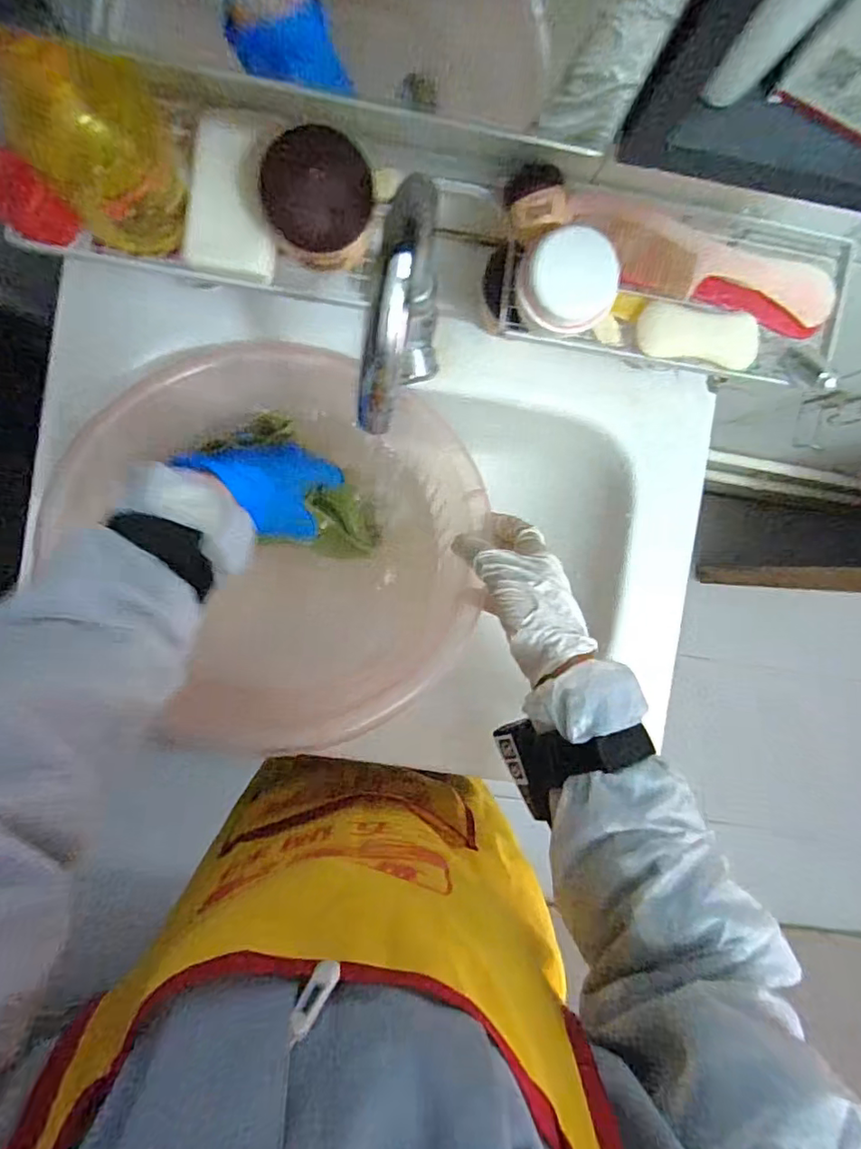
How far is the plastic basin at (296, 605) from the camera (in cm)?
50.9
